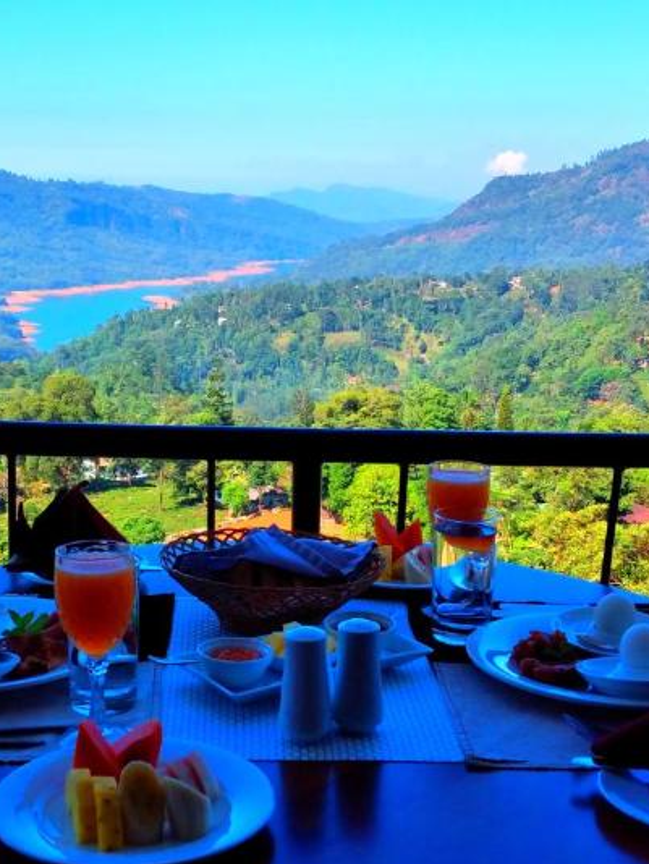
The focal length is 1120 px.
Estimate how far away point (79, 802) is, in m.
0.91
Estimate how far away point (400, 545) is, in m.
1.70
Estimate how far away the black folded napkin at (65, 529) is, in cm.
171.6
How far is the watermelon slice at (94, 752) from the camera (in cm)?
94.0
